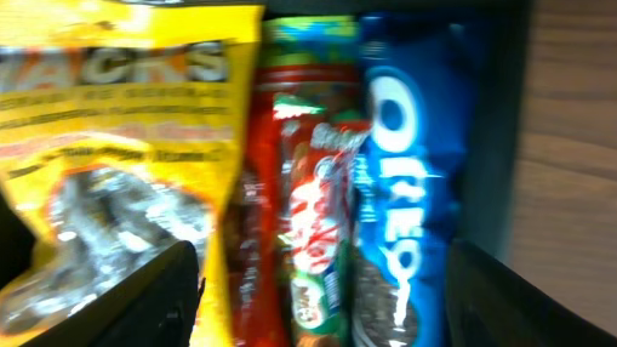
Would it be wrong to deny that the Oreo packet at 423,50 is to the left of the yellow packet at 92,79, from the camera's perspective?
no
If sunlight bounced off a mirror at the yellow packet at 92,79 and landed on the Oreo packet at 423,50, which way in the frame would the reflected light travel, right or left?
right
